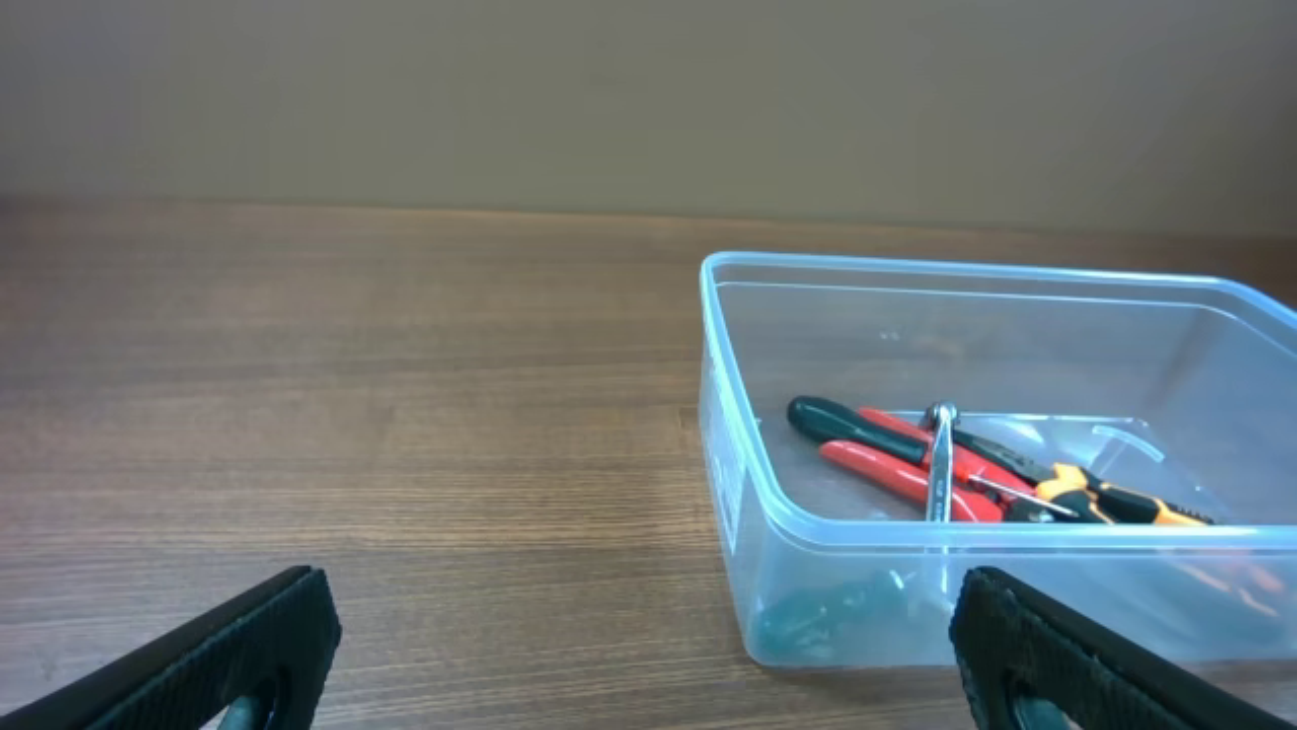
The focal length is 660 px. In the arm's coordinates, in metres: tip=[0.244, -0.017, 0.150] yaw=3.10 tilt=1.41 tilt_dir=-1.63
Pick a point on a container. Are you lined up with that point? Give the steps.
Container: pixel (1119, 372)
Spot straight below the gripper: below the picture
Gap right in the picture ≈ 0.293 m
Gap up in the picture ≈ 0.259 m
Picture right, in the arm's axes = (cos(yaw), sin(yaw)) = (cos(3.10), sin(3.10)) = (-0.999, 0.042)
Picture up, in the arm's axes = (-sin(yaw), cos(yaw)) = (-0.042, -0.999)
Move = gap right × picture right + gap up × picture up = 0.293 × (-0.999, 0.042) + 0.259 × (-0.042, -0.999) = (-0.304, -0.246) m
New position = tip + move = (0.244, -0.017) + (-0.304, -0.246) = (-0.060, -0.263) m
Distance to move = √((-0.304)² + (-0.246)²) = 0.391 m
Lined up (within 0.02 m)? 0.391 ≥ 0.02, so no
